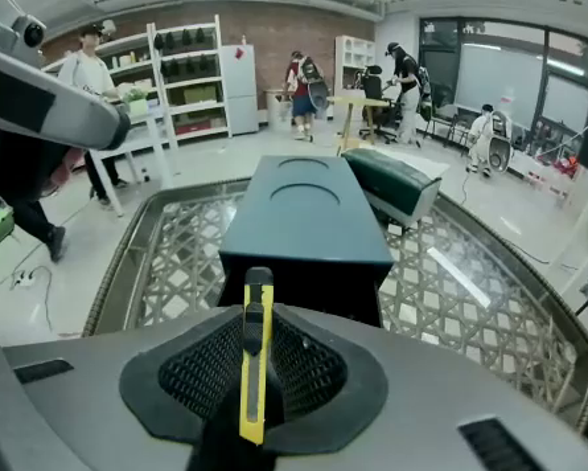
Estimate the extra distance from the camera to the spot at column 381, row 214 compared with the spot at column 344, row 250. Measure in m.
Approximately 0.16m
Estimate the extra distance from the camera to the spot at column 175, row 148 compared with the spot at column 149, row 184. Measure in m.
Approximately 0.65m
Estimate the extra distance from the camera to the spot at column 255, row 131 compared with the spot at column 160, row 208. Measure in m.
Approximately 3.04m
